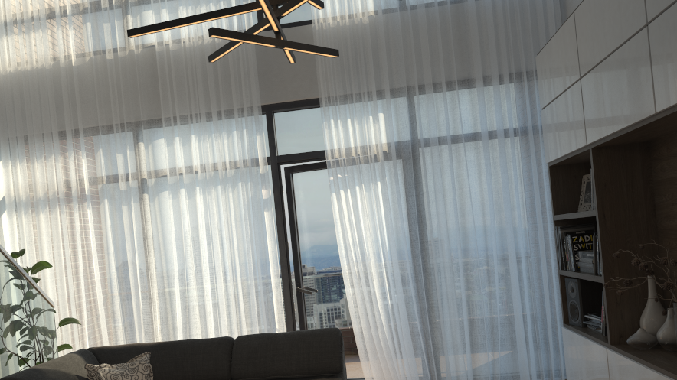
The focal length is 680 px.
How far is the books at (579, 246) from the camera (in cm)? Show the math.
Endpoints: (580, 230), (580, 271)
Actual size ≈ 27.4 cm
Apparent size = 271 - 230 = 41 px
Depth = focal length * actual size / apparent size = 680 * 27.4 / 41 = 454.4 cm
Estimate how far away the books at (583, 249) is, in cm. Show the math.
Endpoints: (586, 230), (586, 273)
Actual size ≈ 29.6 cm
Apparent size = 273 - 230 = 43 px
Depth = focal length * actual size / apparent size = 680 * 29.6 / 43 = 468.1 cm
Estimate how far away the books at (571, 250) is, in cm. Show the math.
Endpoints: (576, 226), (576, 272)
Actual size ≈ 33.0 cm
Apparent size = 272 - 226 = 46 px
Depth = focal length * actual size / apparent size = 680 * 33.0 / 46 = 487.8 cm
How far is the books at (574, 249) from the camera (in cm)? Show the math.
Endpoints: (578, 230), (578, 271)
Actual size ≈ 28.8 cm
Apparent size = 271 - 230 = 41 px
Depth = focal length * actual size / apparent size = 680 * 28.8 / 41 = 477.7 cm
